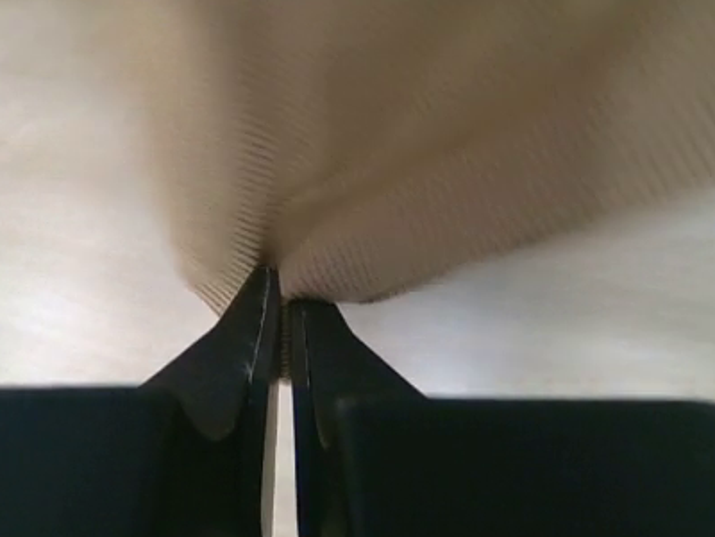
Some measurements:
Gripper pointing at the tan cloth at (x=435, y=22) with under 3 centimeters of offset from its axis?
no

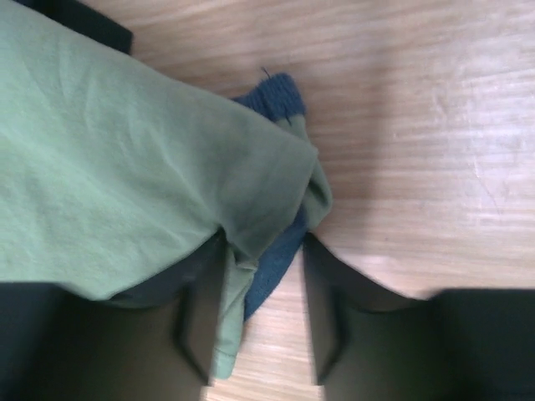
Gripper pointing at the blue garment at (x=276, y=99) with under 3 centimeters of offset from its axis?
no

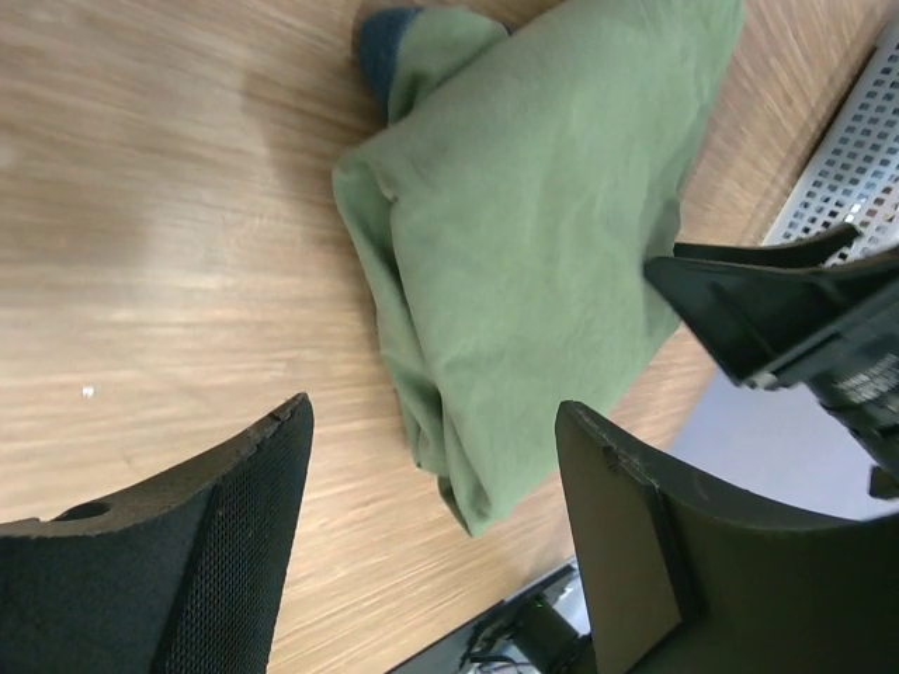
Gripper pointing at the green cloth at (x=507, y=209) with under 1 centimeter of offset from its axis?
no

